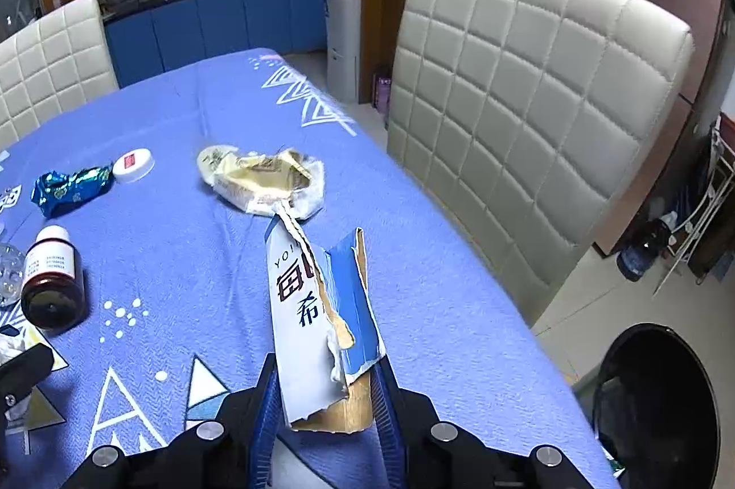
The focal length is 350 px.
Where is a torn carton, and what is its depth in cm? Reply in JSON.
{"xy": [325, 327], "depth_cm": 9.8}
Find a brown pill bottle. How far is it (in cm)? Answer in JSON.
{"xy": [53, 301], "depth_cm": 15.7}
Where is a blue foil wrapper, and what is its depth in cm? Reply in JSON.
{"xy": [56, 189], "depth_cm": 22.7}
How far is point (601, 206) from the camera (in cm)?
23.6
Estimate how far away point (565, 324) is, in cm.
99.1
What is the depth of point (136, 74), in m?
2.194
